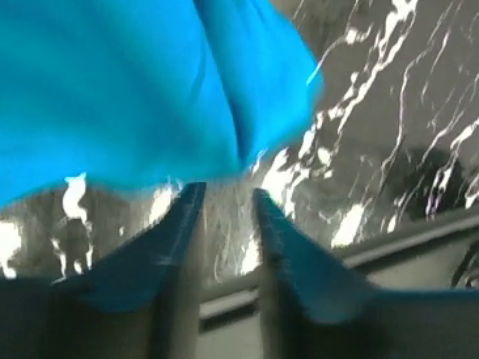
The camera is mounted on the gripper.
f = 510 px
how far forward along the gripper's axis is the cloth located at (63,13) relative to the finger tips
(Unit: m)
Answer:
0.038 m.
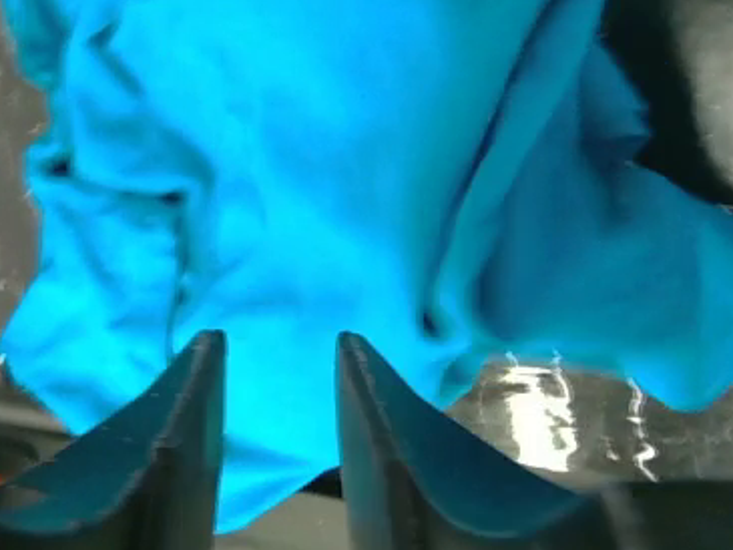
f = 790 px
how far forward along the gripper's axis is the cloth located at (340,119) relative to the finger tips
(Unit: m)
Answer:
0.082 m.
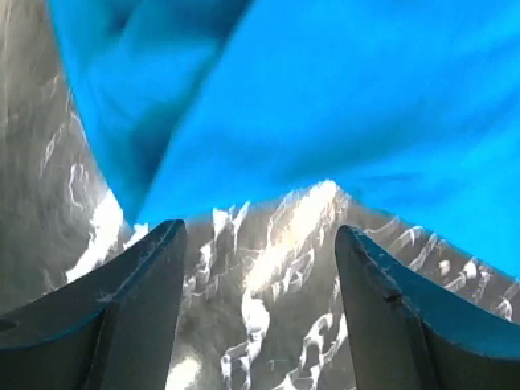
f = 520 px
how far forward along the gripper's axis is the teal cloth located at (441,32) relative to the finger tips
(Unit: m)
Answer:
0.119 m.
